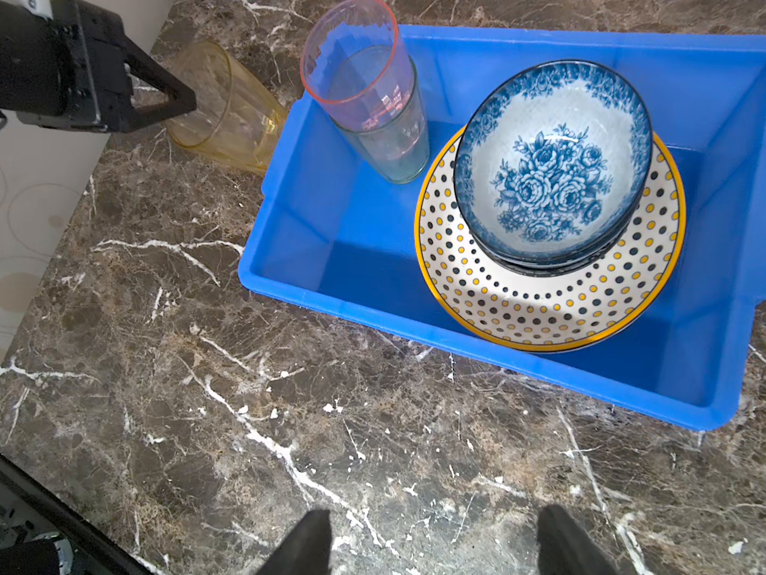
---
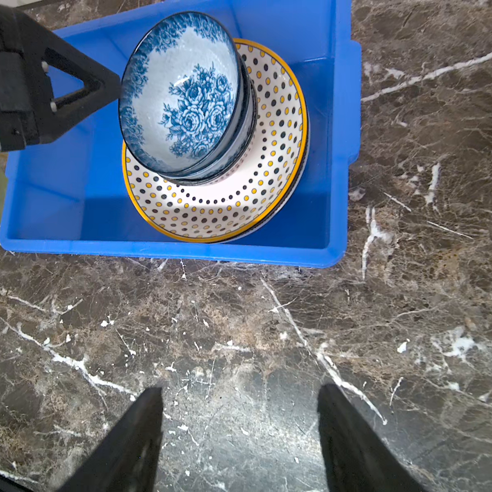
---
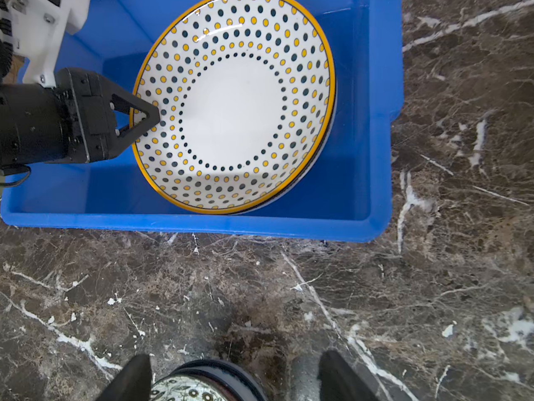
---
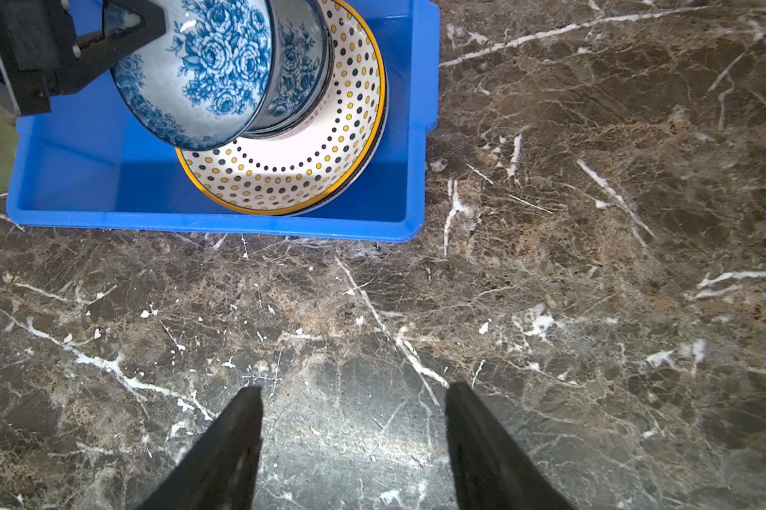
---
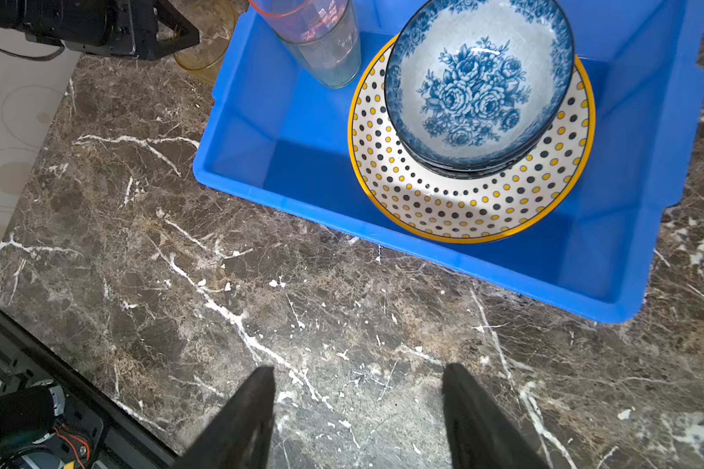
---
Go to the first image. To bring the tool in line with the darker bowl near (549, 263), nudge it right.
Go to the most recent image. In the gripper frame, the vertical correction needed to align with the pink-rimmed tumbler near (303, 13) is 0.117 m up.
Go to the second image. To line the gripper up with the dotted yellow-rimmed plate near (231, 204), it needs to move 0.007 m left.
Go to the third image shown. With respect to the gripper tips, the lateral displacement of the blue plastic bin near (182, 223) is 0.039 m left.
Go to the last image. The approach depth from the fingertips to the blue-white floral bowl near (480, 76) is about 0.193 m.
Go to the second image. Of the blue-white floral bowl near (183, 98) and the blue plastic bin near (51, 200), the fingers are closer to the blue-white floral bowl.
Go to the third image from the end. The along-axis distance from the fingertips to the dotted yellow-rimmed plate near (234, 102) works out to 0.241 m.
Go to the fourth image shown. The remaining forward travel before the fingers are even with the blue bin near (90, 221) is 0.179 m.
